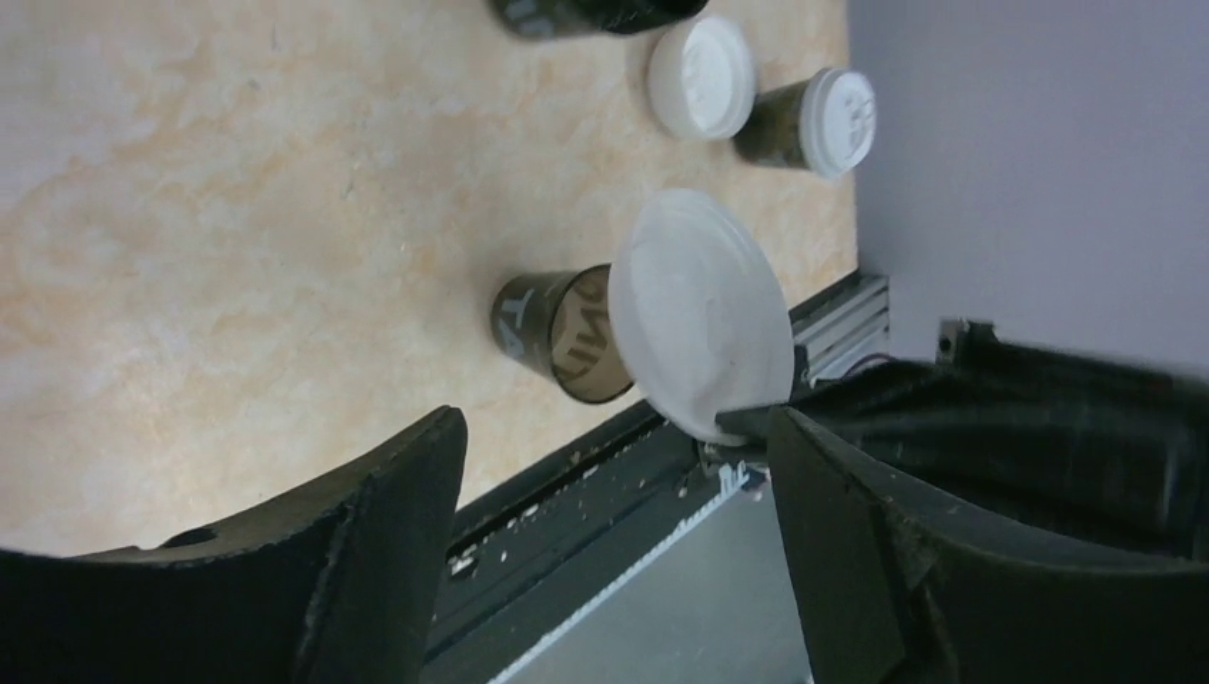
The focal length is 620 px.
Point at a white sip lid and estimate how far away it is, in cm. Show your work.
Location: (837, 124)
Edge pixels: (836, 69), (836, 177)
Size in the image = 177 − 69 = 108 px
Actual size ≈ 8.6 cm
Depth = focal length × actual size / size in the image = 620 × 8.6 / 108 = 49.4 cm
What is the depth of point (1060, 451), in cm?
16.0
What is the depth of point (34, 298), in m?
0.276
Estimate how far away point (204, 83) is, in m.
0.304
